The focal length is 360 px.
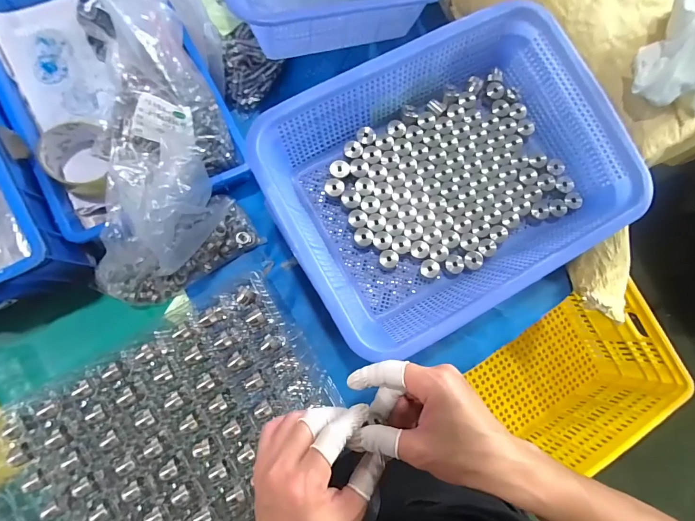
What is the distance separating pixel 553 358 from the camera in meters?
0.999

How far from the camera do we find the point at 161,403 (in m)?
0.441

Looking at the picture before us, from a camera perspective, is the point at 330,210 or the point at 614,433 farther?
the point at 614,433

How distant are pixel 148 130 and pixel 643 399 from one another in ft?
3.607

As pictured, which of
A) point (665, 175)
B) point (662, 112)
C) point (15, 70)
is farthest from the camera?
point (665, 175)

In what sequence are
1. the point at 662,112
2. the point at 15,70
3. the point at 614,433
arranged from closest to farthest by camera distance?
the point at 662,112 < the point at 15,70 < the point at 614,433

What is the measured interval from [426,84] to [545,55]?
13.5 cm

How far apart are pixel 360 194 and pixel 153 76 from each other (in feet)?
0.818

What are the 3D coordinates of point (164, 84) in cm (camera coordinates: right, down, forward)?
(-19.3, -18.7, 40.8)

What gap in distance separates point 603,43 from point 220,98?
490 millimetres

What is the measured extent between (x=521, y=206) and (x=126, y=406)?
0.527m

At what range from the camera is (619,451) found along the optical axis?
27.67 inches

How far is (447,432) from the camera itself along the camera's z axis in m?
0.244

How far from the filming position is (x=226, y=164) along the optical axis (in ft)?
1.629

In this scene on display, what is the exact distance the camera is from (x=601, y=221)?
374 millimetres

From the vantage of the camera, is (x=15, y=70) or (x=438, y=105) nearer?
(x=438, y=105)

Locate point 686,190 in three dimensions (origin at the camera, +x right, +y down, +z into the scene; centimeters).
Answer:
(108.8, -22.4, 112.7)

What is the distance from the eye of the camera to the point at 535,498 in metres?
0.236

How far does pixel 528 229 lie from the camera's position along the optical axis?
1.463 feet

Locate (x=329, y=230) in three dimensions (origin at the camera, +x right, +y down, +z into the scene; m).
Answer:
(-0.020, -0.035, 0.430)

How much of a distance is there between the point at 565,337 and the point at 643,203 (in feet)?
2.540

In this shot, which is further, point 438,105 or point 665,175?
point 665,175

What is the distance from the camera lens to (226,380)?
45.1 centimetres
